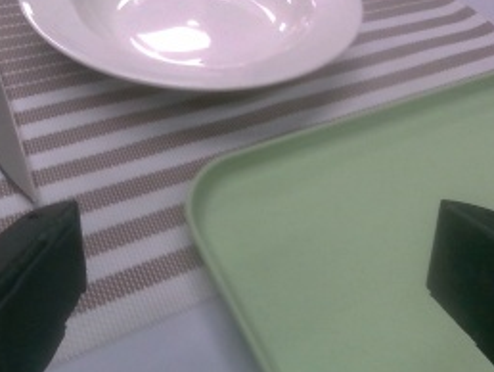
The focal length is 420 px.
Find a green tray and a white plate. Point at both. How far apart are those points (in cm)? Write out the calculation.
Green tray: at (311, 208), depth ≈ 20.0 cm
White plate: at (190, 25), depth ≈ 27.8 cm
Gap in the image plane ≈ 13.5 cm
Depth gap = 27.8 - 20.0 = 7.8 cm
Distance = √(gap in the image plane² + depth gap²) = √(13.5² + 7.8²) = 15.6 cm
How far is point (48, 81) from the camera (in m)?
0.242
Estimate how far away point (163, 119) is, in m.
0.230
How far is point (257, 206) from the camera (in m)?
0.197
